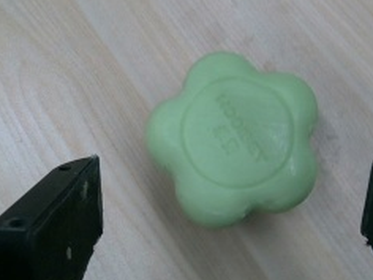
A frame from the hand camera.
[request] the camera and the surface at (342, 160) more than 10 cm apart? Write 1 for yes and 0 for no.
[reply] 1
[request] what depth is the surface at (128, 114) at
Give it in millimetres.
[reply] 157 mm
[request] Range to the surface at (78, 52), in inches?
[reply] 6.4 in
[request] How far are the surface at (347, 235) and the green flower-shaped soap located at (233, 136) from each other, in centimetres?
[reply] 7.3 cm
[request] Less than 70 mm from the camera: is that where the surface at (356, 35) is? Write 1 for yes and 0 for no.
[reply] 0
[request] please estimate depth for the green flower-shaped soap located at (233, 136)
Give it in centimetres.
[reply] 11.8 cm
